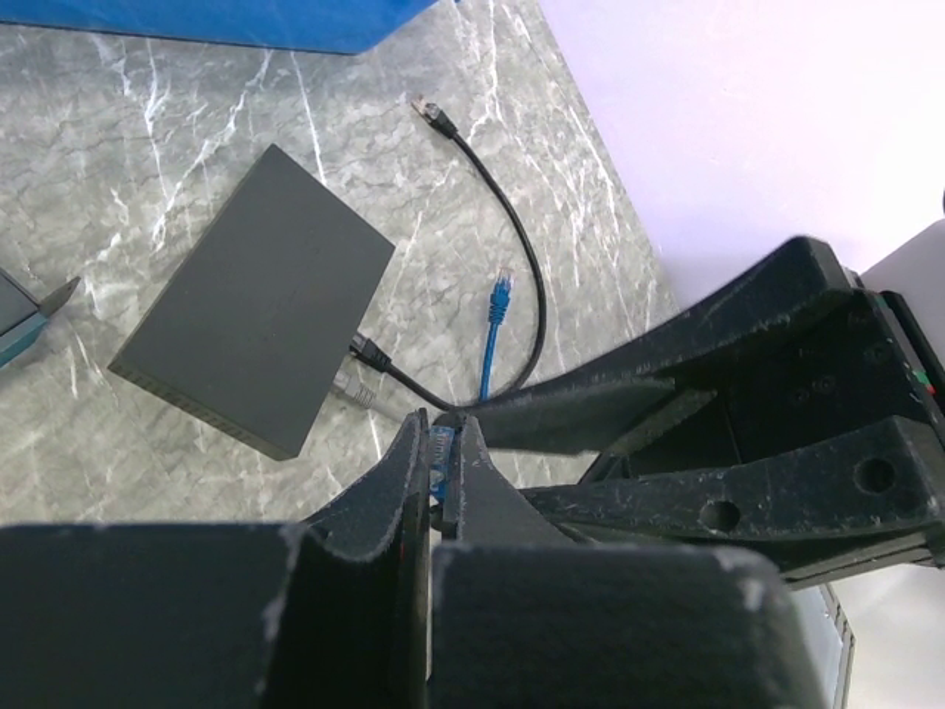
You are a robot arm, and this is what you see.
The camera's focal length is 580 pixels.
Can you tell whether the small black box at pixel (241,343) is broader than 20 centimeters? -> No
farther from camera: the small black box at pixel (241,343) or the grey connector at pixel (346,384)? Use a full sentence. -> Depth comparison of the small black box at pixel (241,343) and the grey connector at pixel (346,384): the farther is the grey connector.
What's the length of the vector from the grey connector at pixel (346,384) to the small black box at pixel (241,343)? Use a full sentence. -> A string stretched from the grey connector at pixel (346,384) to the small black box at pixel (241,343) would measure 7.6 centimeters.
